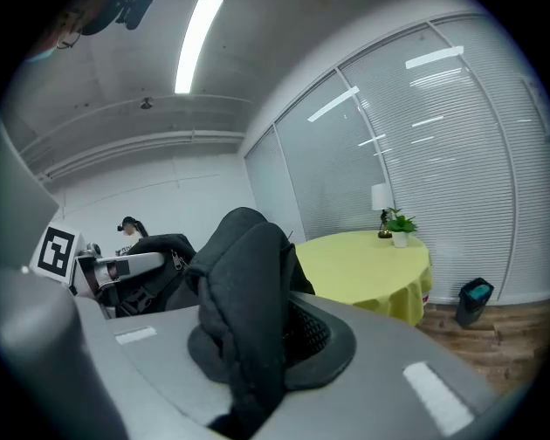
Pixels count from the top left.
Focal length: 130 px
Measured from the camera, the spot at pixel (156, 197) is 189 centimeters away.
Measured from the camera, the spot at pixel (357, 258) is 66 centimeters away.
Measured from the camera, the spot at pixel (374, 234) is 93 centimeters away.
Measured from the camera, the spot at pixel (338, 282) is 52 centimeters away.
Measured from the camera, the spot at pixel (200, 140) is 199 centimeters away.
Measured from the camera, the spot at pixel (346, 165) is 114 centimeters away.
